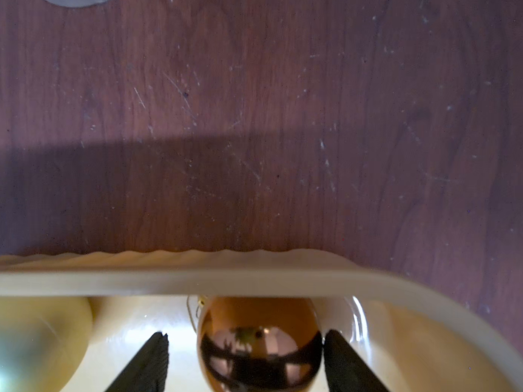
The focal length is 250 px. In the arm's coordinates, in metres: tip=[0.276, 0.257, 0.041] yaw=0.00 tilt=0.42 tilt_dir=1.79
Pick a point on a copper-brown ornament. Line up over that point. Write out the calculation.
Copper-brown ornament: at (260, 356)
Spot straight below the gripper: (248, 347)
Gap right in the image: about 0.005 m
Gap up in the image: about 0.008 m (as if seen from straight overhead; perspective puts the point's pixel below the landing spot)
Image right, in the arm's axes = (cos(yaw), sin(yaw)) = (cos(0.00), sin(0.00)) = (1.000, 0.000)
Image up, in the arm's axes = (-sin(yaw), cos(yaw)) = (0.000, 1.000)
Move = gap right * image right + gap up * image up = 0.005 * (1.000, 0.000) + 0.008 * (0.000, 1.000) = (0.005, 0.008) m
New position = tip + move = (0.276, 0.257) + (0.005, 0.008) = (0.281, 0.265) m
Length of the move = sqrt(0.005^2 + 0.008^2) = 0.009 m
Lined up before the move (within 0.02 m)? 0.009 < 0.02, so yes
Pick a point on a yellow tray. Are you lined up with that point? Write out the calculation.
Yellow tray: at (171, 284)
Spot straight below the gripper: (248, 347)
Gap right in the image: about -0.016 m
Gap up in the image: about 0.033 m
Image right, in the arm's axes = (cos(yaw), sin(yaw)) = (cos(0.00), sin(0.00)) = (1.000, 0.000)
Image up, in the arm's axes = (-sin(yaw), cos(yaw)) = (0.000, 1.000)
Move = gap right * image right + gap up * image up = -0.016 * (1.000, 0.000) + 0.033 * (0.000, 1.000) = (-0.016, 0.033) m
New position = tip + move = (0.276, 0.257) + (-0.016, 0.033) = (0.260, 0.290) m
Length of the move = sqrt((-0.016)^2 + 0.033^2) = 0.037 m
Lined up (within 0.02 m)? 0.037 >= 0.02, so no
